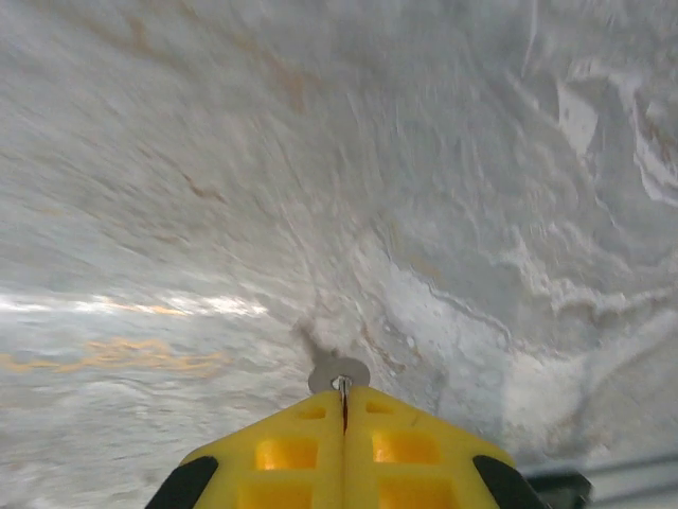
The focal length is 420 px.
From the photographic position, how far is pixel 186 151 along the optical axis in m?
0.14

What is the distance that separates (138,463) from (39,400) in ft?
0.15

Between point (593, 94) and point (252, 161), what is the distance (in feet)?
0.53

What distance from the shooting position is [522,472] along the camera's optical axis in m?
0.26

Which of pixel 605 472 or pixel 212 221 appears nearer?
pixel 212 221

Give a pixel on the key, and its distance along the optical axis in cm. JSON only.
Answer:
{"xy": [340, 373], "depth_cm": 18.9}

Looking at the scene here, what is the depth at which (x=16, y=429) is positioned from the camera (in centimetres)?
14.8

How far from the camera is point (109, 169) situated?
13.4 cm

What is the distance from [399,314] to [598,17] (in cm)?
15.7

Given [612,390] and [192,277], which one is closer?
[192,277]

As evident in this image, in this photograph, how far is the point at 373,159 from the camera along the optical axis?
6.45 inches

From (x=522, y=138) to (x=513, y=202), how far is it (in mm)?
29

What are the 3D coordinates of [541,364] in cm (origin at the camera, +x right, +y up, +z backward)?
(11.4, -6.2, -23.3)

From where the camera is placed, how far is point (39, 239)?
0.438 feet

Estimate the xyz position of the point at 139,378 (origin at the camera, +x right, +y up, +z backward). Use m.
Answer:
(-0.077, -0.047, -0.158)

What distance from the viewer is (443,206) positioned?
18.1 cm

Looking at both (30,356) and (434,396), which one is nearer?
(30,356)

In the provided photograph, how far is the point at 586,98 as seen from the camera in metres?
0.19
